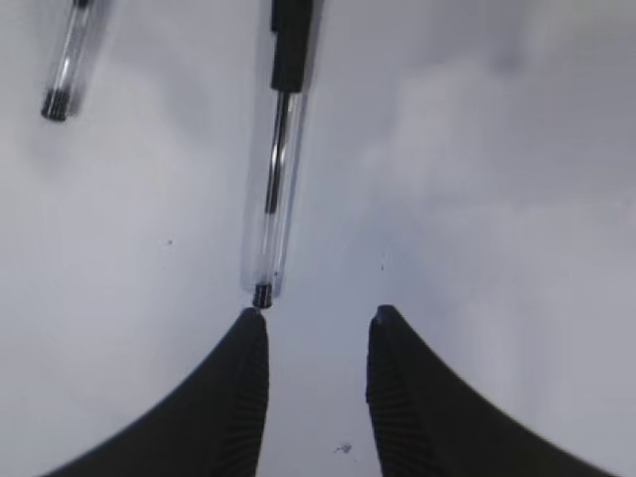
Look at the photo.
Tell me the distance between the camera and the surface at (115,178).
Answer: roughly 0.181 m
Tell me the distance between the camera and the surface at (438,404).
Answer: roughly 0.076 m
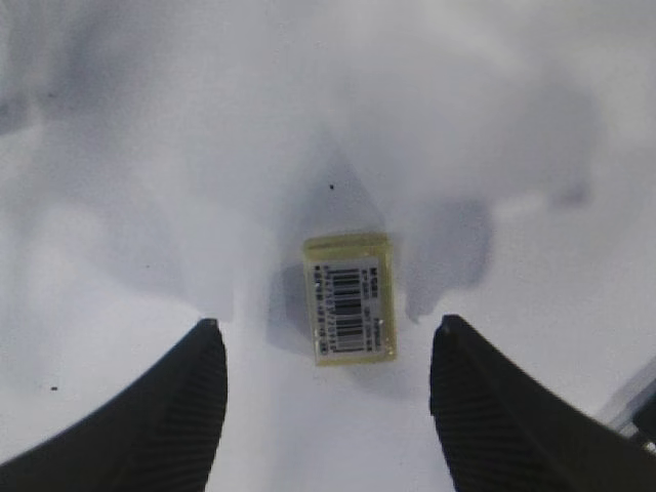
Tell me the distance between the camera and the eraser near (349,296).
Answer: roughly 0.126 m
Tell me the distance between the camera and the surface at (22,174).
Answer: roughly 0.132 m
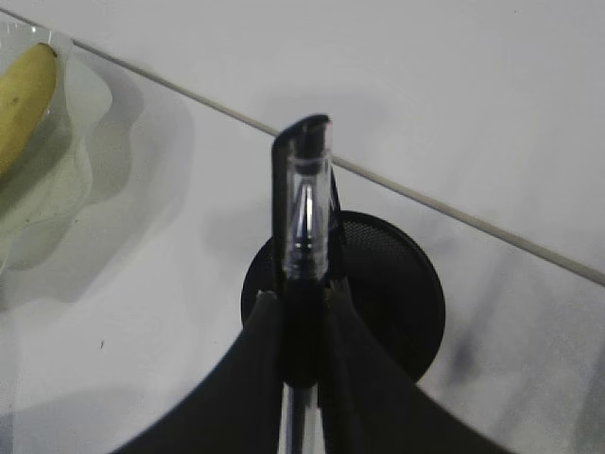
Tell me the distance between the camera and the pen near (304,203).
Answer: roughly 0.100 m
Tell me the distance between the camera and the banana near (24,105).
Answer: roughly 0.321 m
